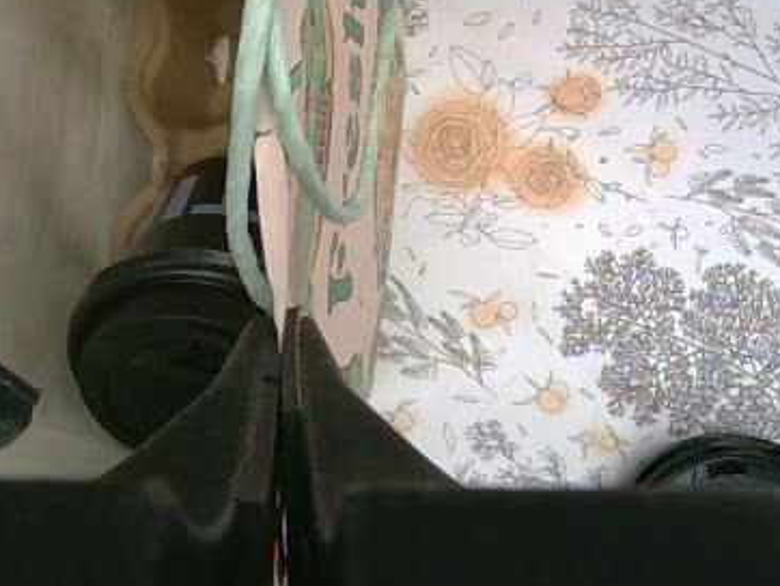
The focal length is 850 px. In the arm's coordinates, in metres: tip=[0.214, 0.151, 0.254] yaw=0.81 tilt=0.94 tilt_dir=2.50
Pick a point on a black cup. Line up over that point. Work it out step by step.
Black cup: pixel (158, 322)
Where the gripper would land: (376, 295)
Offset right in the image ≈ -0.057 m
Offset up in the image ≈ -0.004 m
Image right, in the arm's axes = (cos(yaw), sin(yaw)) = (cos(0.81), sin(0.81)) = (0.689, 0.724)
Image up, in the arm's axes = (-sin(yaw), cos(yaw)) = (-0.724, 0.689)
Move = offset right × image right + offset up × image up = -0.057 × (0.689, 0.724) + (-0.004) × (-0.724, 0.689) = (-0.036, -0.044) m
Goal = tip + move = (0.214, 0.151) + (-0.036, -0.044) = (0.178, 0.107) m
Distance to move = √((-0.036)² + (-0.044)²) = 0.057 m
Lined up already (within 0.02 m)? 0.057 ≥ 0.02, so no
